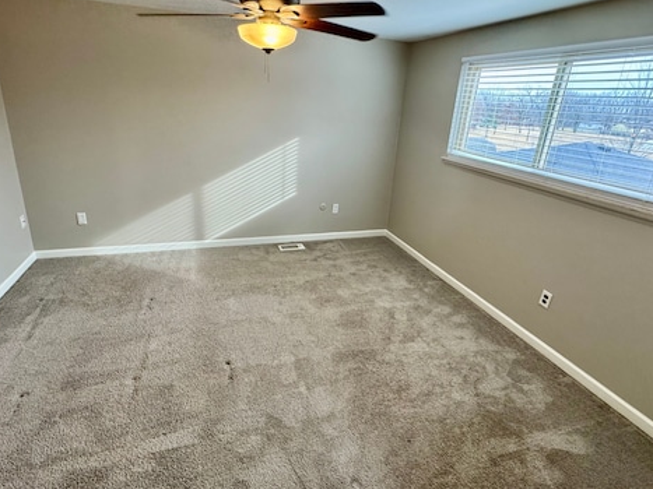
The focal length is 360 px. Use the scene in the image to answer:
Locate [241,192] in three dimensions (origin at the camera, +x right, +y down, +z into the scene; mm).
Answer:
(-892, -554, 3689)

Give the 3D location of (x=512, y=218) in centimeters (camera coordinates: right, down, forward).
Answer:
(136, -20, 268)

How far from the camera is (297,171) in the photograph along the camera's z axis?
150 inches

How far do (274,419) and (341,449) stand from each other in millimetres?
358

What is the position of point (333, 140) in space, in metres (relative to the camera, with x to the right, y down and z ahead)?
(0.07, -1.13, 3.83)

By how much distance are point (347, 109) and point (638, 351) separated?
3022 mm

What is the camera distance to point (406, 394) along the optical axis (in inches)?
81.6

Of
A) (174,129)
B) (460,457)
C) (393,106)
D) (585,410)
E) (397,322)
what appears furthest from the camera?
(393,106)

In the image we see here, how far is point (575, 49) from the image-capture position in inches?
84.4

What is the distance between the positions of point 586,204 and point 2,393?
341cm

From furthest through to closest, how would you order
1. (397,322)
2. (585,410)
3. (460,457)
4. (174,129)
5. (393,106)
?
(393,106) → (174,129) → (397,322) → (585,410) → (460,457)

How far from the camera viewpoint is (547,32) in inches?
91.0

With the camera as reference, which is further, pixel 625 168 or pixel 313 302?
pixel 313 302

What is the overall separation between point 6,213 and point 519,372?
3.90 meters

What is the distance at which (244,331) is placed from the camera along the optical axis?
8.17ft

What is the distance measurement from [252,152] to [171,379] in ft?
7.45

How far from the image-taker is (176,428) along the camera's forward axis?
1762mm

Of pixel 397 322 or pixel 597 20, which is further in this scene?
pixel 397 322

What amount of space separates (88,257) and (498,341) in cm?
359

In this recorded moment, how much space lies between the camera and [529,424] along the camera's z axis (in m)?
1.95

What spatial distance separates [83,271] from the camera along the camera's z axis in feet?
10.2

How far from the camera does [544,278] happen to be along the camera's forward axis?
2484 mm
